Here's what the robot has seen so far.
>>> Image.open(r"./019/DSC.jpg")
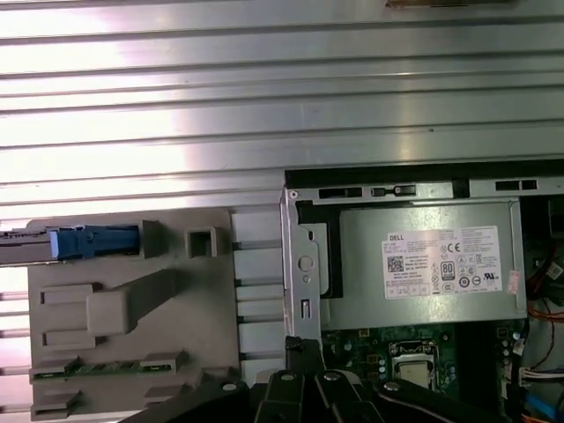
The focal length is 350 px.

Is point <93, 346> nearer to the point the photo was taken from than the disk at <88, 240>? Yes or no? no
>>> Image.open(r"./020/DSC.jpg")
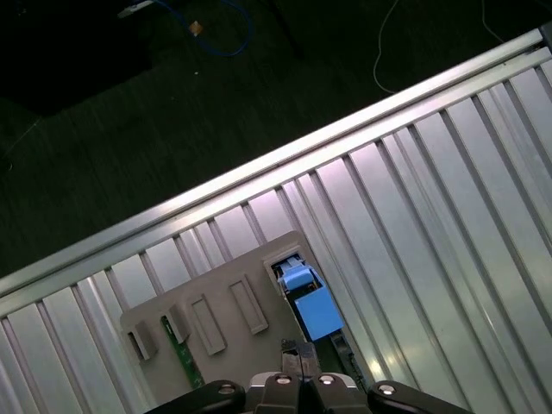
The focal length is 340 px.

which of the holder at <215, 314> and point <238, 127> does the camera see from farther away point <238, 127>
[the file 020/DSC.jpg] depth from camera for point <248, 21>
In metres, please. 1.218 metres
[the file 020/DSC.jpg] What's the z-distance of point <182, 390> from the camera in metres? 0.343 metres
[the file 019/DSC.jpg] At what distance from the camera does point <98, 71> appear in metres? 0.382 metres
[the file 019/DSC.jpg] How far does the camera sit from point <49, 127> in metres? 0.380 metres
